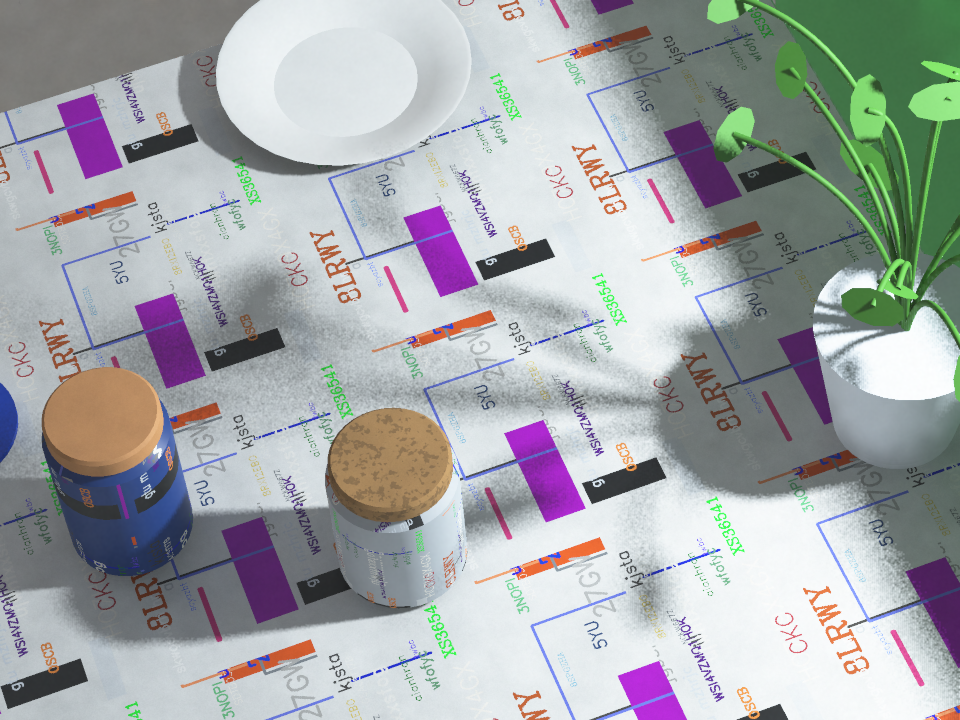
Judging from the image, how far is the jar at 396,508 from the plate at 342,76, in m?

0.45 m

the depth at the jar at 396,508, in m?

1.67 m

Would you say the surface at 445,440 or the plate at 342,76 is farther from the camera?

the plate at 342,76

